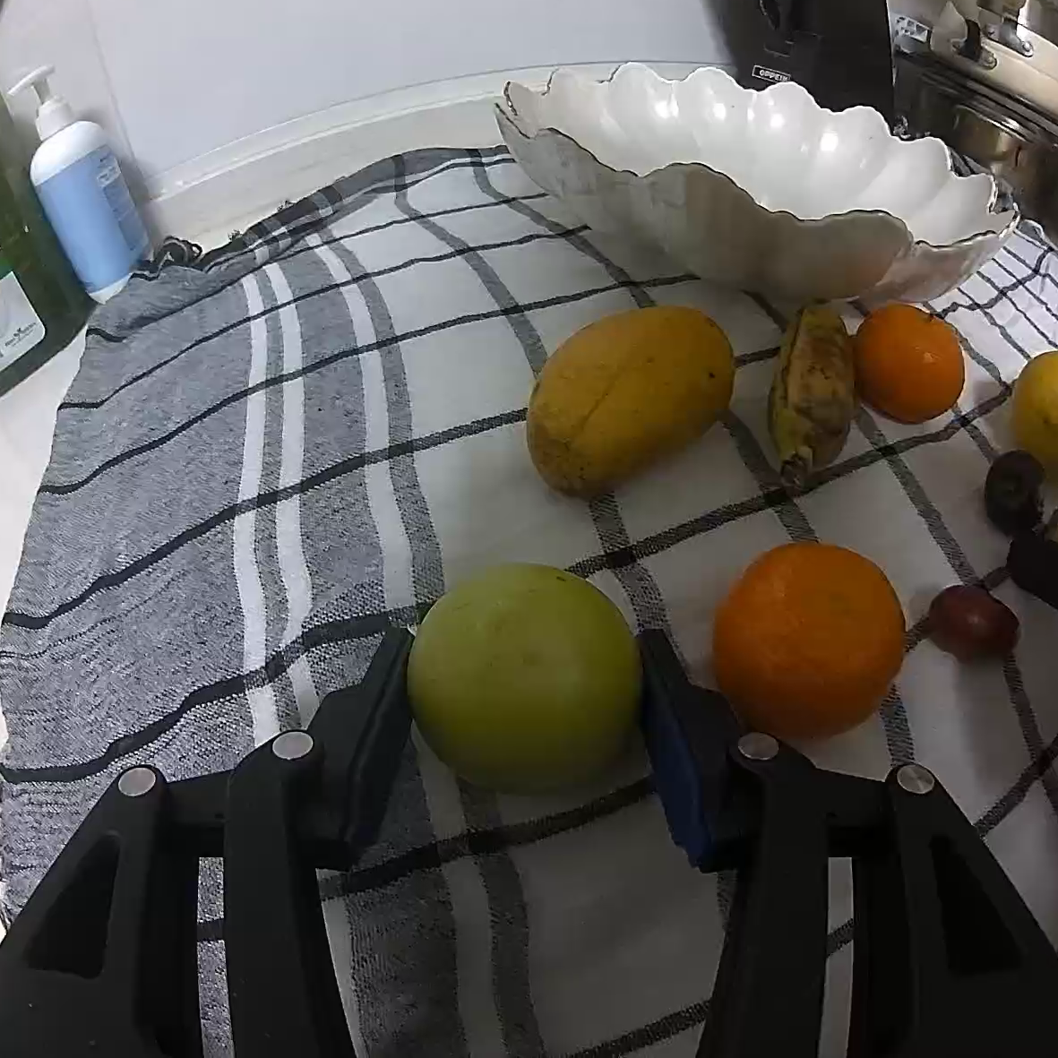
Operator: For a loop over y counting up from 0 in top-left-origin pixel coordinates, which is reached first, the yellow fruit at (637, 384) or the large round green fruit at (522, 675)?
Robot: The yellow fruit
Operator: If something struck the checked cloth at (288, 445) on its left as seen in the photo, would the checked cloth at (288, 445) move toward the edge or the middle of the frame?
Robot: The middle
